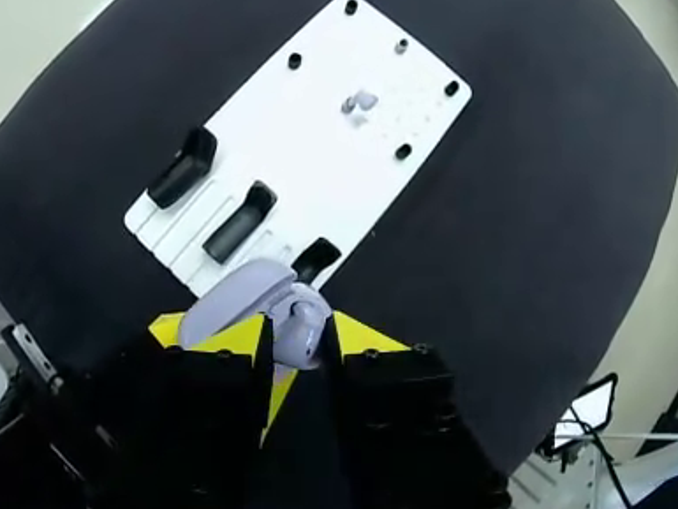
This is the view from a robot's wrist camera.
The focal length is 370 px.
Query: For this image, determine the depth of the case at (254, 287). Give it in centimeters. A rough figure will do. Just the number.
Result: 12
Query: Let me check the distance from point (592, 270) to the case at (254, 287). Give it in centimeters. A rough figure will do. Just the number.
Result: 38
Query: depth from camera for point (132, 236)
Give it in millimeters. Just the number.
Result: 277
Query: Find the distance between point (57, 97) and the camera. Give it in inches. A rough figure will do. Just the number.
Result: 10
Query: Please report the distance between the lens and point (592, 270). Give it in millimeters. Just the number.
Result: 341
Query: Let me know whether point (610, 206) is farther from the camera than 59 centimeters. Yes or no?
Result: No.
